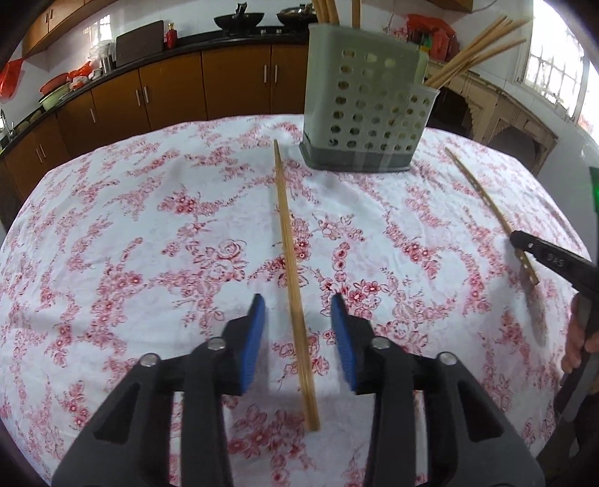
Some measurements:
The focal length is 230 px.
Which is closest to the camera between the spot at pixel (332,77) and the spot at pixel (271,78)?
The spot at pixel (332,77).
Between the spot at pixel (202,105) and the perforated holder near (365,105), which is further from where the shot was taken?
The spot at pixel (202,105).
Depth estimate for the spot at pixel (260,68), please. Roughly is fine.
976 mm.
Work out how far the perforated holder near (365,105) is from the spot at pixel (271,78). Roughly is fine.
1205 mm.
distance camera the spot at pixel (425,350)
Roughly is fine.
116 mm.
